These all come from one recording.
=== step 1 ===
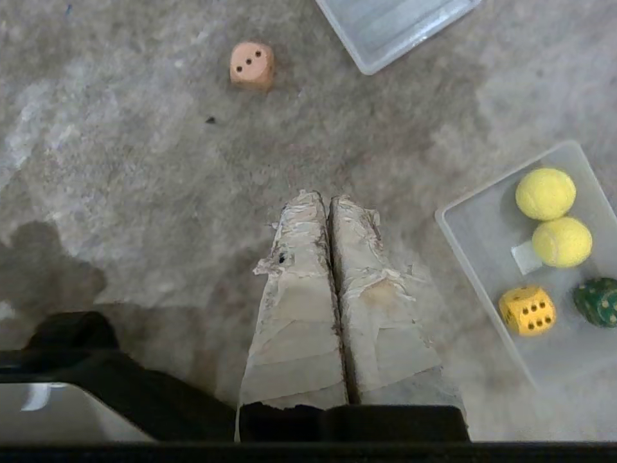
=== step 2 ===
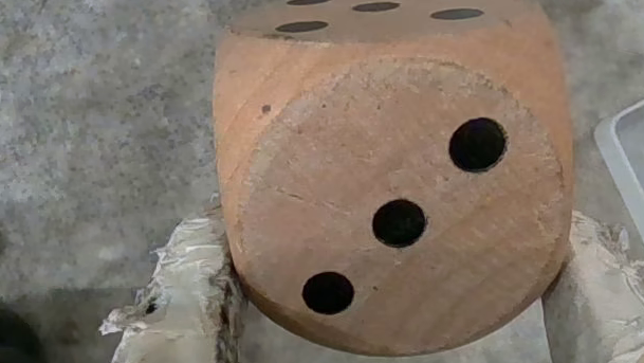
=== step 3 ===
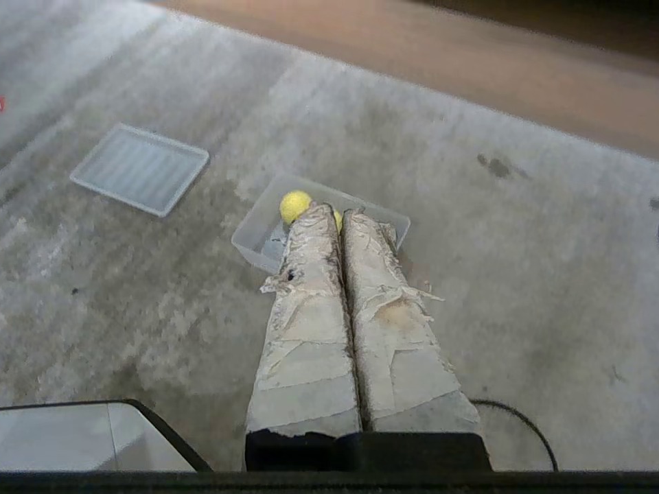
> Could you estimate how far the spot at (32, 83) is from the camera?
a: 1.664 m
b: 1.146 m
b
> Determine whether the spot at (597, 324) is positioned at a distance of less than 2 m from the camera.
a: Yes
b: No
a
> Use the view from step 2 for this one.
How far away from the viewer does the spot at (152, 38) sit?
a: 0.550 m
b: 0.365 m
a
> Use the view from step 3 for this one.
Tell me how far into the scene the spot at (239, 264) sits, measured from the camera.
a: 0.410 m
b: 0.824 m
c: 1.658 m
b
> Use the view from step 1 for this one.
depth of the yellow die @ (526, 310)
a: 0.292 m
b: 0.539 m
b
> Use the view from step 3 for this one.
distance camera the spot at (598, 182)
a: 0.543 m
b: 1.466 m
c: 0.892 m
c
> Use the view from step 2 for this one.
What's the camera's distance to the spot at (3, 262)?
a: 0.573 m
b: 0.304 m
a
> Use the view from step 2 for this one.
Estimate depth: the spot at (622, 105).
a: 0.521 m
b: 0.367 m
a
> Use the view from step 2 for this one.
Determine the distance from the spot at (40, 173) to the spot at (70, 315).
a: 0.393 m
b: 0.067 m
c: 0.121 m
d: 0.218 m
c
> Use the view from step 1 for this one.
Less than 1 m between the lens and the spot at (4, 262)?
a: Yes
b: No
a
